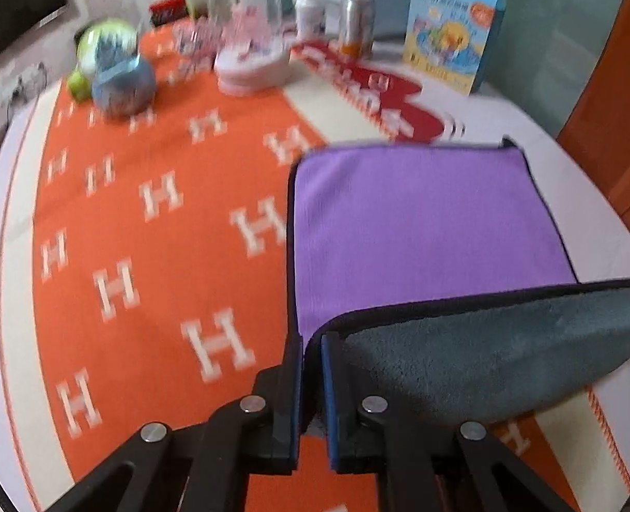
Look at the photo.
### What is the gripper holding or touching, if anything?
The gripper is pinching the dark-edged corner of the purple and grey cloth.

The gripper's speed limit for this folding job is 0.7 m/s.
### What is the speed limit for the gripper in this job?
The gripper's speed limit is 0.7 m/s.

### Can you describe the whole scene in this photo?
A table is covered with an orange cloth patterned with white letters, and a purple and grey cloth with dark edging lies on top of it, partly folded over. Two dark gripper fingers reach in from the bottom of the view. Various small items, including a colourful box and a metallic can, stand towards the far end of the table.

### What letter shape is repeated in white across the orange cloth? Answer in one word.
H

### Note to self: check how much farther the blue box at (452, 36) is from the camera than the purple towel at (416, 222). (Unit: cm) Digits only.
6.4

